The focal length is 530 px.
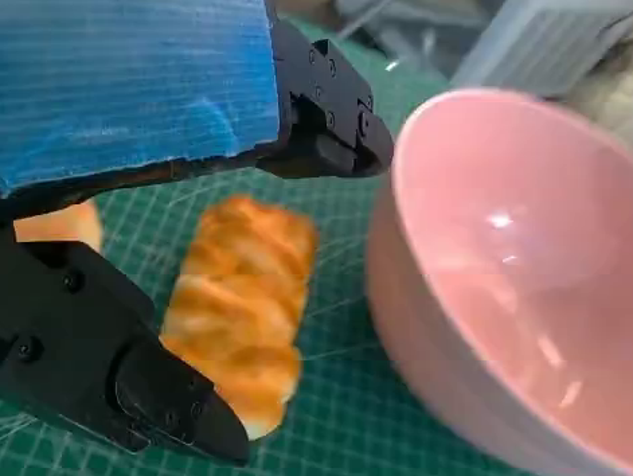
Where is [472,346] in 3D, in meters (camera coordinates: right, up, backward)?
(0.052, -0.036, -0.181)

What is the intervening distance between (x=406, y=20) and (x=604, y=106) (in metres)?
1.368

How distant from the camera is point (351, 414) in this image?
25.5 centimetres

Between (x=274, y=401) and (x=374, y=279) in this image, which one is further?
(x=374, y=279)

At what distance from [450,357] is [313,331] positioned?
95mm

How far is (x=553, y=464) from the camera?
0.192 metres

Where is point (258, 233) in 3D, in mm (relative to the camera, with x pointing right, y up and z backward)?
(-26, 2, -235)

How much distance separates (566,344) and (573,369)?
0.050ft

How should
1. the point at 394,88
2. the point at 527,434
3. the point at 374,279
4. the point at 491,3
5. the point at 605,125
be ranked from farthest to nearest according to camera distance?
the point at 605,125 > the point at 491,3 > the point at 394,88 > the point at 374,279 > the point at 527,434

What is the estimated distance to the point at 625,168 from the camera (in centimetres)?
31.4

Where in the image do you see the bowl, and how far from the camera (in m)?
[557,299], 0.327 m

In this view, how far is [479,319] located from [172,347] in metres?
0.187

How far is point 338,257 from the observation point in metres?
0.308

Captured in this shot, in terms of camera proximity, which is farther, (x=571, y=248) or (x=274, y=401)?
(x=571, y=248)

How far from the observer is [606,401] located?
10.94 inches

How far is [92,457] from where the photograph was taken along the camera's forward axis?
0.659ft

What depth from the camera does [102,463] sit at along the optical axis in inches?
7.93

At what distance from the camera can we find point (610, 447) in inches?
9.72

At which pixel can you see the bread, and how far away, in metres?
[241,304], 0.213 metres
